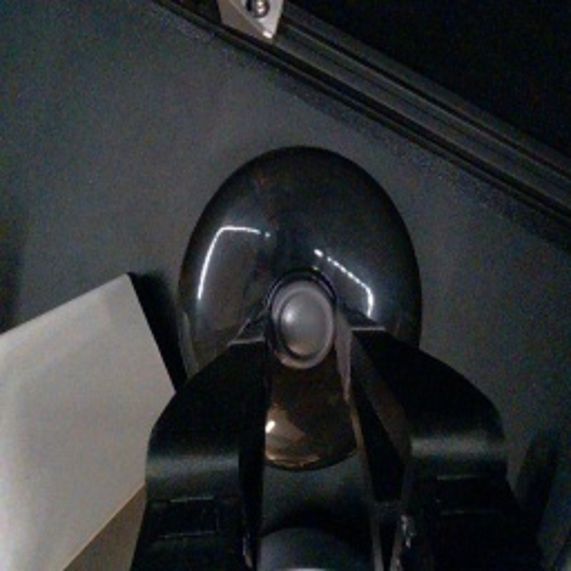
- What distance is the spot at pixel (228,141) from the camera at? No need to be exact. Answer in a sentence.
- The spot at pixel (228,141) sits 0.20 metres from the camera.
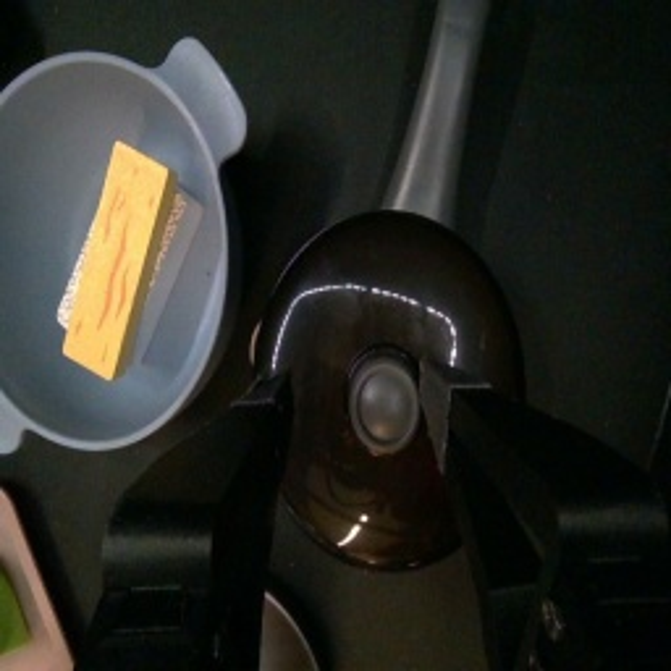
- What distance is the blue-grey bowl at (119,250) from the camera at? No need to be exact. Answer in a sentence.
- The blue-grey bowl at (119,250) sits 0.18 metres from the camera.
